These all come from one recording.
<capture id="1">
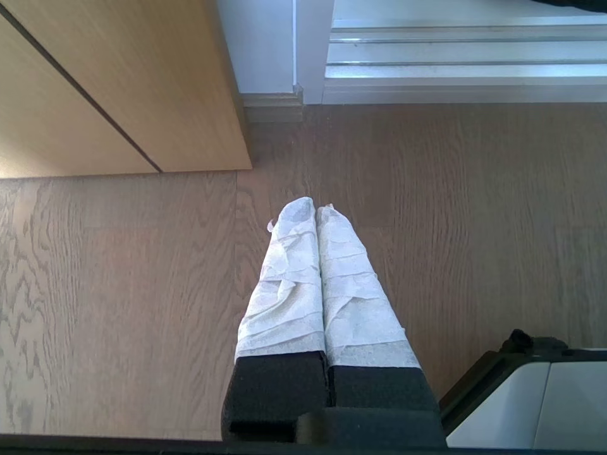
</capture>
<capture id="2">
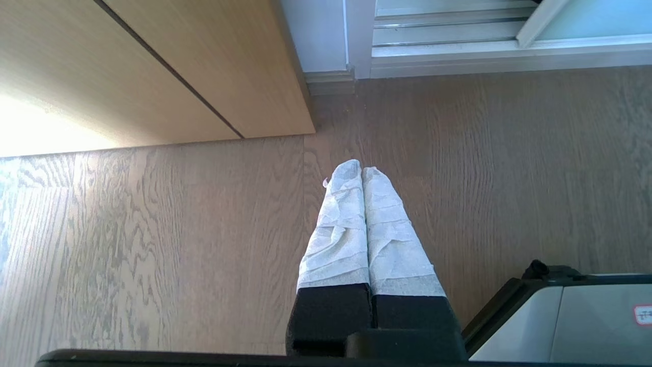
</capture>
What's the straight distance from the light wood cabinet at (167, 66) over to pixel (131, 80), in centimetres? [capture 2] About 7.2 cm, straight-line.
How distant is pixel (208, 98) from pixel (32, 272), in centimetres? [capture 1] ~45.7 cm
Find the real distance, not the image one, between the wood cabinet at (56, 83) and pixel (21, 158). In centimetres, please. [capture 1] Around 25.5 cm, point to point.
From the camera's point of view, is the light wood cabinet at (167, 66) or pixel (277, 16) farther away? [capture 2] That would be the light wood cabinet at (167, 66).
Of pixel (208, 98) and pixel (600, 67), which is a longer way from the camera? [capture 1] My answer is pixel (600, 67).
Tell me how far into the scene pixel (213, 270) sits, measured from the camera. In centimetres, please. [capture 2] Pixel (213, 270) sits about 68.3 cm away.
